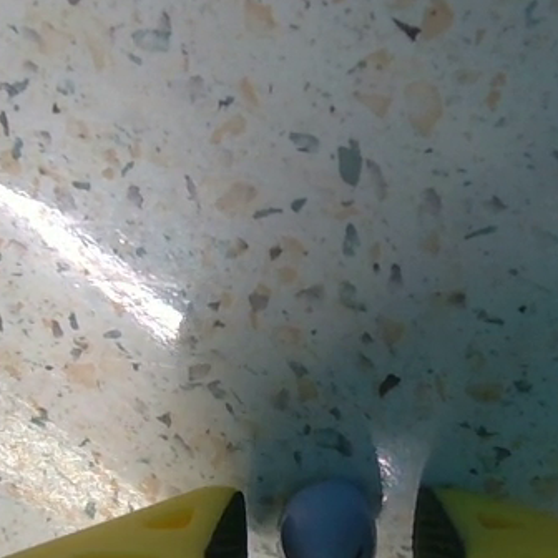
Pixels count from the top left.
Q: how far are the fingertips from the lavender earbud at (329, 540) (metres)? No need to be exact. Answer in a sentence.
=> The lavender earbud at (329, 540) lies roughly 0.01m from the fingertips.
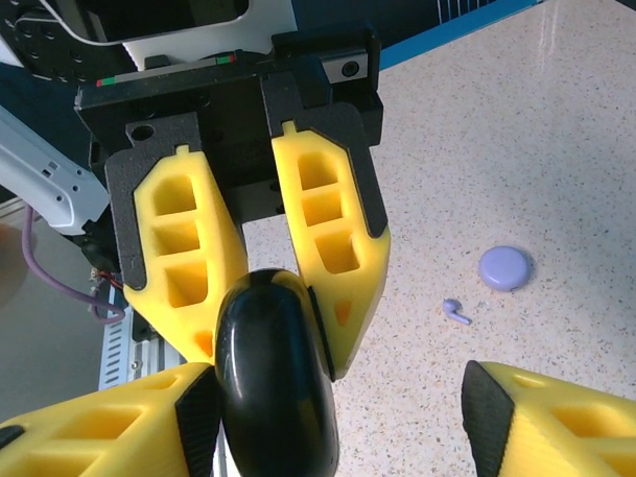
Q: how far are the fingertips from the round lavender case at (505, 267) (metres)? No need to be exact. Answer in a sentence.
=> The round lavender case lies roughly 0.36m from the fingertips.
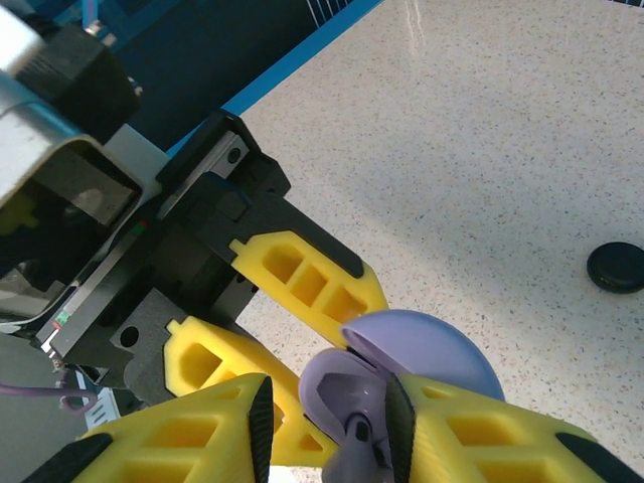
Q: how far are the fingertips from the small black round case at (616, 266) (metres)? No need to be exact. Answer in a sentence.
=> The small black round case lies roughly 0.36m from the fingertips.
